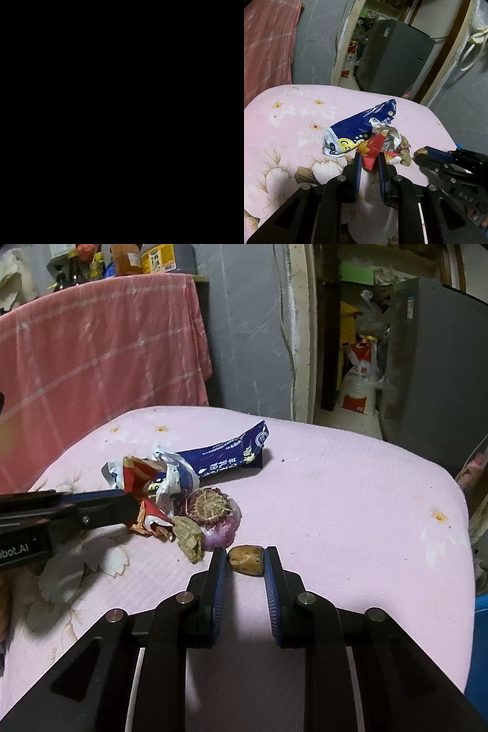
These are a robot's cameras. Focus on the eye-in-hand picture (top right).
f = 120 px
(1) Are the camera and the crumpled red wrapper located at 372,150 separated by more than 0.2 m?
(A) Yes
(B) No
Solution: (B) No
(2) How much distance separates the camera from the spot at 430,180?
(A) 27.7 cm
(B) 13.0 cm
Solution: (B) 13.0 cm
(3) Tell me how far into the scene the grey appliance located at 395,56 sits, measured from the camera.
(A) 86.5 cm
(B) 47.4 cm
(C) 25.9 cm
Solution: (A) 86.5 cm
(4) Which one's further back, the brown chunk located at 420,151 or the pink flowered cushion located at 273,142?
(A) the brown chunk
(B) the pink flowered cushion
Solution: (A) the brown chunk
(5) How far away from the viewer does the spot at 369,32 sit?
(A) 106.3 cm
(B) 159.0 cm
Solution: (A) 106.3 cm
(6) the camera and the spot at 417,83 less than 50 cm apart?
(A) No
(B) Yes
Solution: (A) No
